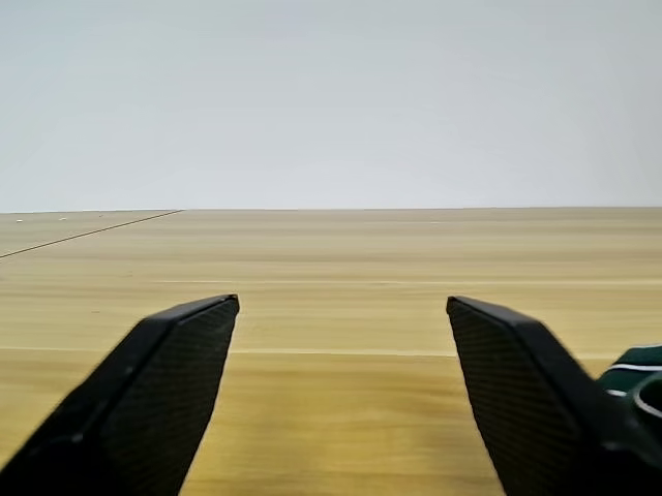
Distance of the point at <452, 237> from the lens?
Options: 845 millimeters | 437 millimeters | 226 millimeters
437 millimeters
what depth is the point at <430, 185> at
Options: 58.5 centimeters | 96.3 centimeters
58.5 centimeters
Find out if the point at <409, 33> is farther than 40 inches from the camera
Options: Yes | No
No
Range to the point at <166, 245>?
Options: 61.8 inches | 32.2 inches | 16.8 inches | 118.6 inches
16.8 inches
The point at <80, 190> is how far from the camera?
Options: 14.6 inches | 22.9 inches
22.9 inches
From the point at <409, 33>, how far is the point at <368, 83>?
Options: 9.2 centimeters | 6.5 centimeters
9.2 centimeters
